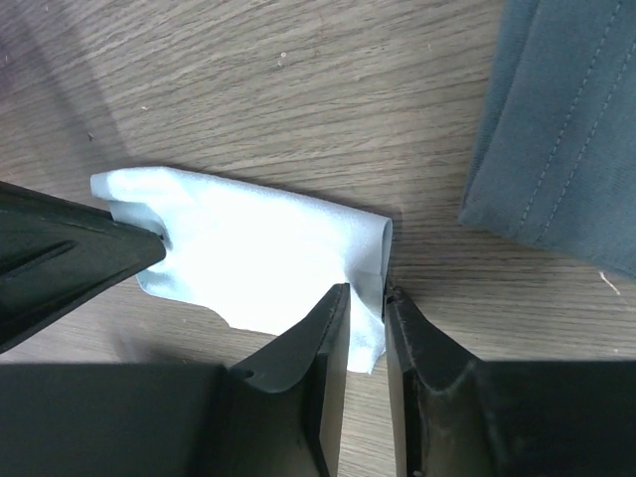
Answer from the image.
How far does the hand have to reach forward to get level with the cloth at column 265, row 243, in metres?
0.024

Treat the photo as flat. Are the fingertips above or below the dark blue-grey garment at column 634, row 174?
Below

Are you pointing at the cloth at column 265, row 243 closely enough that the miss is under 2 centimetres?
No

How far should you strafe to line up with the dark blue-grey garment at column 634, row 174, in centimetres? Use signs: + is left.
-6.2

